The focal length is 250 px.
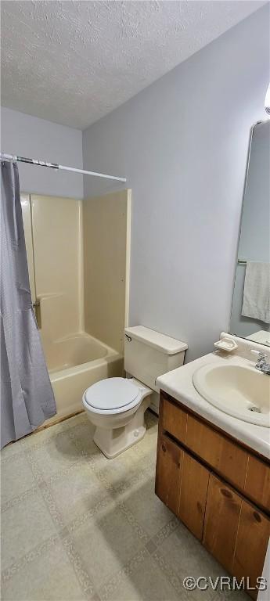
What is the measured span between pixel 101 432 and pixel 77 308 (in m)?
1.37

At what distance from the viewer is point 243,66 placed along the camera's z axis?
1.21m

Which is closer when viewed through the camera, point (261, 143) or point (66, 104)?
point (261, 143)

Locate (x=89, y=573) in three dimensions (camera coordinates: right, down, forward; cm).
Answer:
(-19, 115, 107)

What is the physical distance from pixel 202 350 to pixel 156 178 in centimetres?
119

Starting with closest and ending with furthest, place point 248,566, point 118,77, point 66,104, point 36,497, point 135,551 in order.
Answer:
point 248,566, point 135,551, point 36,497, point 118,77, point 66,104

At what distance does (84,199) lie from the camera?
2545 millimetres

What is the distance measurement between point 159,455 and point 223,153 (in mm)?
1542

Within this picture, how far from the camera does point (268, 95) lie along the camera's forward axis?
106cm

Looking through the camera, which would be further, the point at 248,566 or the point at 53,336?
the point at 53,336

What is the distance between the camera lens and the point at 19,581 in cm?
103

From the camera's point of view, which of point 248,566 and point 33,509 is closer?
point 248,566

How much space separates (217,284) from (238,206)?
1.39 ft

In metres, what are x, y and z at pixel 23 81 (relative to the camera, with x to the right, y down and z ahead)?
(-0.75, -1.47, 1.70)

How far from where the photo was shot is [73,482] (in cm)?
146

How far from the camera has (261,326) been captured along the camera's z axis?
1.30m

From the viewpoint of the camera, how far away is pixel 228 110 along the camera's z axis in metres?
1.29

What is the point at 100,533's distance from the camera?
1208 mm

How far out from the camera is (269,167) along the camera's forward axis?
1185 millimetres

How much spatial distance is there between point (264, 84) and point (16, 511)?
2.39m

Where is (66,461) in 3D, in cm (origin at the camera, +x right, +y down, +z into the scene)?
(-43, 102, 160)

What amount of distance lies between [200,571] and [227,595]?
0.11m

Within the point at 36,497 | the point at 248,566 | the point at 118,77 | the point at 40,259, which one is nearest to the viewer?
the point at 248,566
